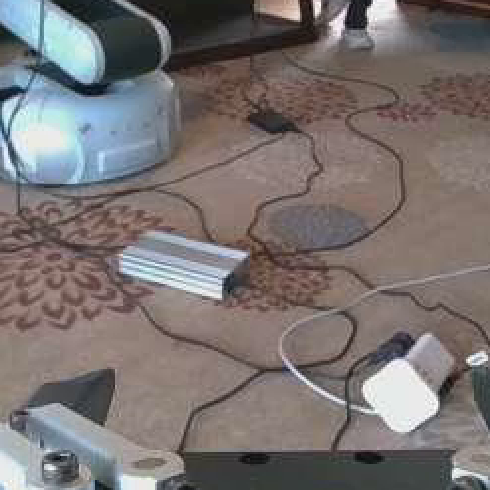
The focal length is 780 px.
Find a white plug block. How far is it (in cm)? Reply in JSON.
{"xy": [401, 391], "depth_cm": 121.6}
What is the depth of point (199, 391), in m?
1.324
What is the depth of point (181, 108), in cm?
267.8
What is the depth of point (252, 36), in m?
3.317
